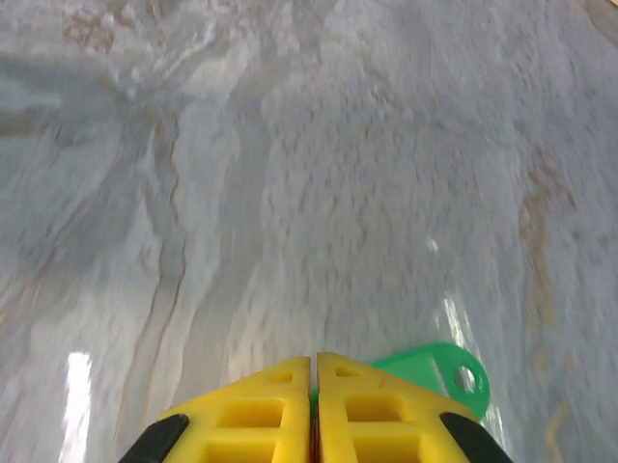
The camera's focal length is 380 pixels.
Tell me the distance from the camera to point (575, 35). In m, please. Roughly is fine. Format: JSON
Answer: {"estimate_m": 0.18}
Could you work out the distance between point (475, 118) and point (202, 114) in m? Roughly is fine. Format: JSON
Answer: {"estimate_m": 0.10}
How far does the camera sit from point (475, 118) in m? Roughly is fine. Format: JSON
Answer: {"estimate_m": 0.15}
Depth check: is point (341, 425) in front of point (481, 33) from the camera's point of view? Format: JSON
Answer: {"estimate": true}
Where along the depth axis is point (202, 114), counting from the camera in m? Roughly is fine. Format: JSON
Answer: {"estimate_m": 0.13}
What is the Euclidean distance between point (341, 425) and point (215, 102) in m? Roughly is fine. Format: JSON
Answer: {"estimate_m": 0.11}
Which is closer: point (403, 46), point (215, 102)? Format: JSON
Answer: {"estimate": "point (215, 102)"}
